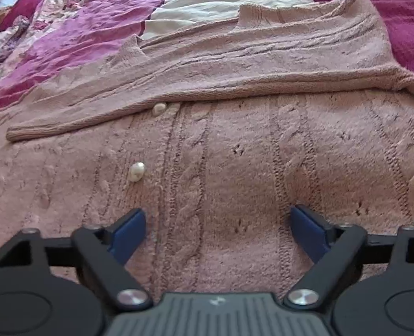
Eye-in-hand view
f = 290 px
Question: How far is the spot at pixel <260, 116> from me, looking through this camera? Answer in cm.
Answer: about 19.4 cm

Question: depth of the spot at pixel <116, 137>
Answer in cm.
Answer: about 22.6 cm

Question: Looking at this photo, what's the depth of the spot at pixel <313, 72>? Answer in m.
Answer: about 0.203 m

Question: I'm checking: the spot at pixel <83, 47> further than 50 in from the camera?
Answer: no

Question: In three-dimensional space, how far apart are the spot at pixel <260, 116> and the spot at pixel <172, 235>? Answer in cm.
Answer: about 9.9 cm

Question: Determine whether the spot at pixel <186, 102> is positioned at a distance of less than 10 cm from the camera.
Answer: no

